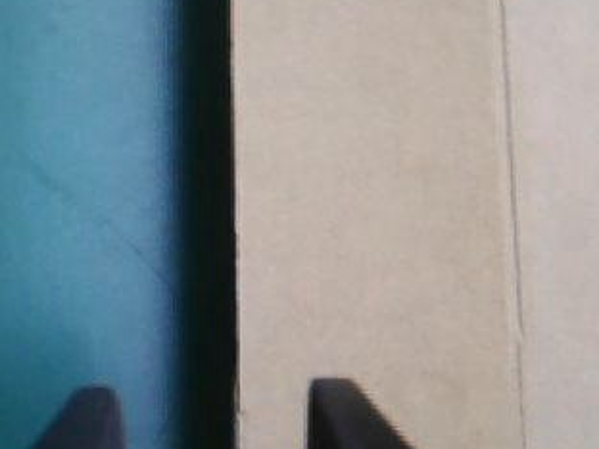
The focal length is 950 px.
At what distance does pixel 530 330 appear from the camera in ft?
0.934

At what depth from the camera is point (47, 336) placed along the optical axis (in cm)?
23.0

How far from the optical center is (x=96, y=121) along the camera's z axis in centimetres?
24.0

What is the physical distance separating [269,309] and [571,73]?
123 mm

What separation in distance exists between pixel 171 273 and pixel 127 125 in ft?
0.132

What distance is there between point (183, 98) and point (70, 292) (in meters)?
0.059

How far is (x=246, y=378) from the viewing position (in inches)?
9.70

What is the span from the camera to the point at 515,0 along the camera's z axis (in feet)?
0.965

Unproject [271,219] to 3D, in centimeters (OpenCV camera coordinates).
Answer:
(-0.7, -0.1, 25.3)

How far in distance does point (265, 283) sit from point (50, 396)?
0.204 ft

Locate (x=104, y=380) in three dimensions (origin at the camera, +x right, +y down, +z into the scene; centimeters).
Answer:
(-4.9, 3.9, 23.5)

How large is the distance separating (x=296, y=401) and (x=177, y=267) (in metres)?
0.047

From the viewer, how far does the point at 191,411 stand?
242mm

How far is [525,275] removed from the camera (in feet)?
0.939

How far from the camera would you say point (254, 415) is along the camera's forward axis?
0.246 metres

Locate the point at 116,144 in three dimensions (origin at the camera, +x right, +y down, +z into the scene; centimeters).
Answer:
(-4.7, -2.1, 24.2)

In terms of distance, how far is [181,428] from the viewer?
241 millimetres

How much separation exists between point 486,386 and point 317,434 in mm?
176
